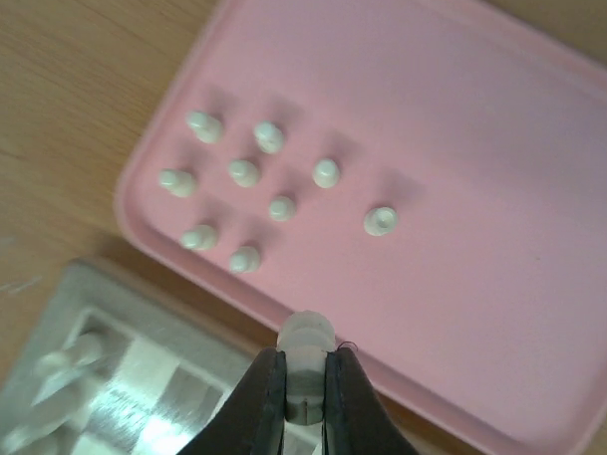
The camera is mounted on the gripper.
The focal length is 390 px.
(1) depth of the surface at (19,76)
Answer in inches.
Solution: 9.9 inches
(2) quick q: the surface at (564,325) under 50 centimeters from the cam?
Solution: yep
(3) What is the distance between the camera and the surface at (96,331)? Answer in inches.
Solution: 8.6 inches
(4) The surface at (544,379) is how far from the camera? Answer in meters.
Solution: 0.228 meters
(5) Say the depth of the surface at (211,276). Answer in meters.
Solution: 0.233 meters
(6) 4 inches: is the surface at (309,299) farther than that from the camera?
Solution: yep
